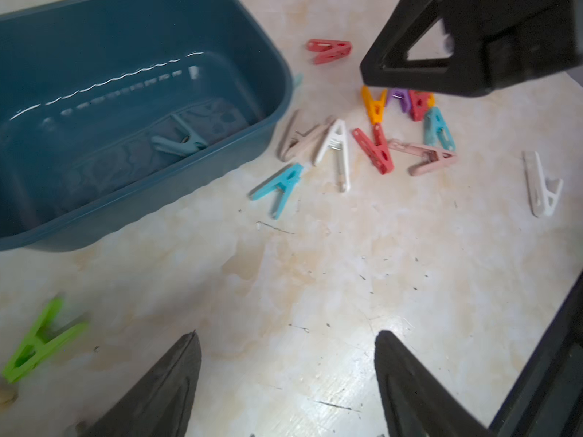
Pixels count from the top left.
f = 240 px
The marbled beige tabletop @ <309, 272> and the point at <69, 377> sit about 0.184 meters from each other.
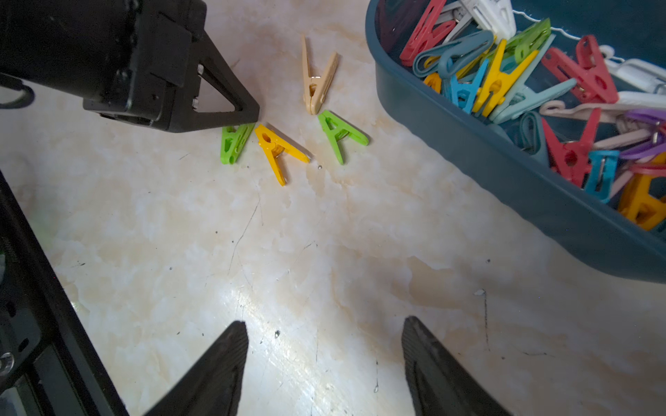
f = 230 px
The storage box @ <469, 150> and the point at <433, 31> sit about 0.131 meters from each other.
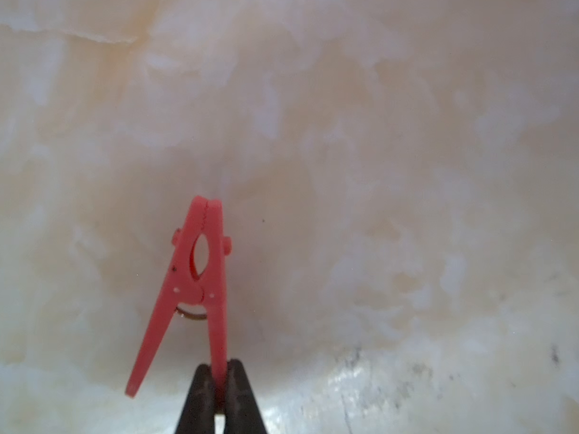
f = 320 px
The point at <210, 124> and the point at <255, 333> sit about 0.074 meters from each other.
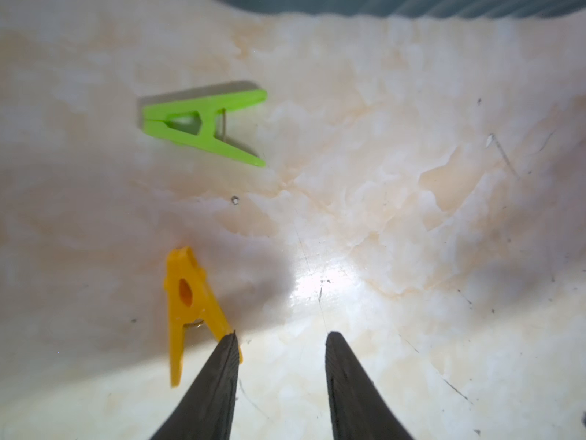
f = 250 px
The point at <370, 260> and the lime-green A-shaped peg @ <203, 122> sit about 0.101 meters from each other.
